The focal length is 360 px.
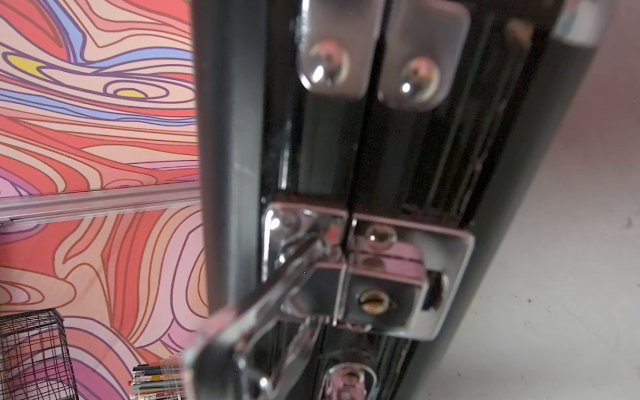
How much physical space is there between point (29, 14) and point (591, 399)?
1.759ft

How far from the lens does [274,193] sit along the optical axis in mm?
65

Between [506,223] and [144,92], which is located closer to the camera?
[506,223]

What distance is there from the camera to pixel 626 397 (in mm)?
132

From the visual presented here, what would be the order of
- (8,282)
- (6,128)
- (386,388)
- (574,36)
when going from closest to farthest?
(574,36), (386,388), (6,128), (8,282)

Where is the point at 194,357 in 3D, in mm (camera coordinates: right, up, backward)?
(-21, -25, -60)

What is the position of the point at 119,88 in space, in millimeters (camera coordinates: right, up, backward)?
(-263, 133, -504)

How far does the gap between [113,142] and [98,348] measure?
0.328 meters

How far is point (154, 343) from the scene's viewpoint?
2.143ft

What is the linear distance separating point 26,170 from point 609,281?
0.743 metres

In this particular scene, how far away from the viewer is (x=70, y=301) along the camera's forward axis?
2.074 ft

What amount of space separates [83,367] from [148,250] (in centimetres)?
21.6

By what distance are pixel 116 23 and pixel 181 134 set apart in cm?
22.0

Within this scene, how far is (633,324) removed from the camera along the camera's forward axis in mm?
129

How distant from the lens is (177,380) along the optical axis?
0.478 metres

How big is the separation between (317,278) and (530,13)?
5.2 cm

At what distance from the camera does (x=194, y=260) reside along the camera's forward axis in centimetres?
74.9

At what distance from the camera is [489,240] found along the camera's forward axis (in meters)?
0.067

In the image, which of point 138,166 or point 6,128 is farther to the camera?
point 138,166

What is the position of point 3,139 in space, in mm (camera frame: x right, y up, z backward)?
(-434, 74, -527)

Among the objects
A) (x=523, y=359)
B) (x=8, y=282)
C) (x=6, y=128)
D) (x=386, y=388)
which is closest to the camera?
(x=386, y=388)

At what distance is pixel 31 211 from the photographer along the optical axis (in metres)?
0.650
